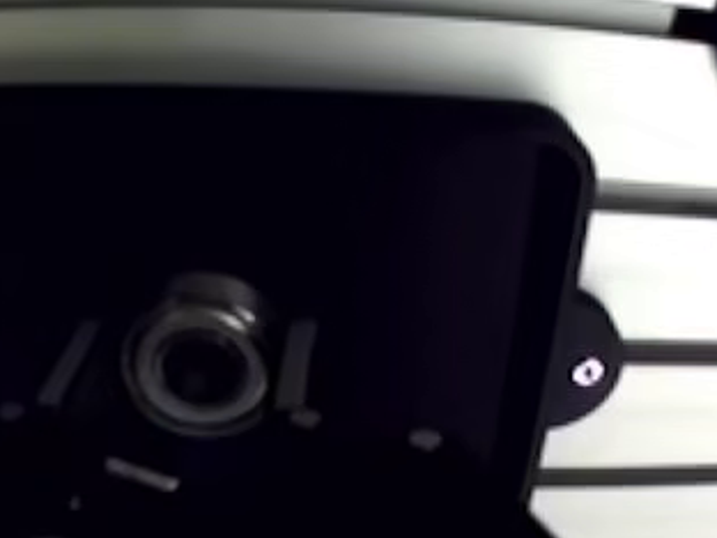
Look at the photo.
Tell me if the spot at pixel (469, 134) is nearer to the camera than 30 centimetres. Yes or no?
Yes
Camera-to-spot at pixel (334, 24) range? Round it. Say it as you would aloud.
Twenty-one centimetres
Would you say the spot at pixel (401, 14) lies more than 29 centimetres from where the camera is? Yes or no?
No
